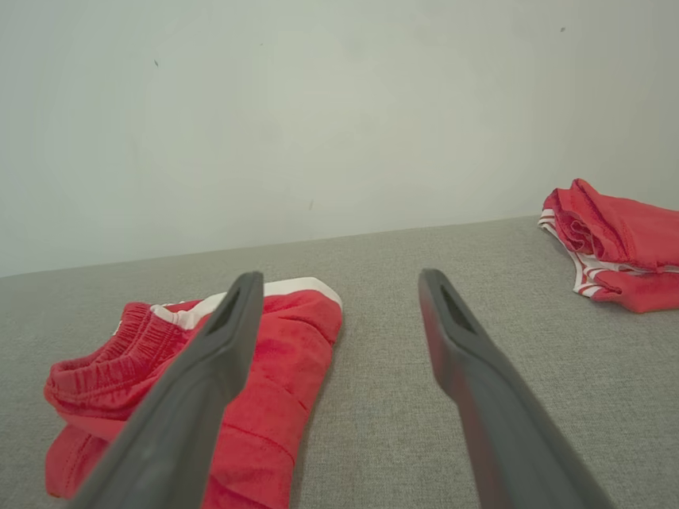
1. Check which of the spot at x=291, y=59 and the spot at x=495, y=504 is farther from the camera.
the spot at x=291, y=59
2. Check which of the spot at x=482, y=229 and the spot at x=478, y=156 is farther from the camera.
the spot at x=478, y=156
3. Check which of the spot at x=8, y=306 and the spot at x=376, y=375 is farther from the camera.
the spot at x=8, y=306
